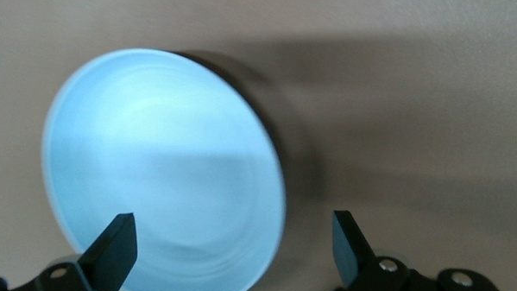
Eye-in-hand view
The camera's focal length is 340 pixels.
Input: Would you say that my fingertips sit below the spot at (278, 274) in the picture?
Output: no
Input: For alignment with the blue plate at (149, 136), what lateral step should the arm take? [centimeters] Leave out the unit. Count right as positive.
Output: -7.4
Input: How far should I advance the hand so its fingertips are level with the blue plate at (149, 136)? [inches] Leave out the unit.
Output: 4.2
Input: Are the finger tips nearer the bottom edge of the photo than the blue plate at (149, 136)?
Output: yes
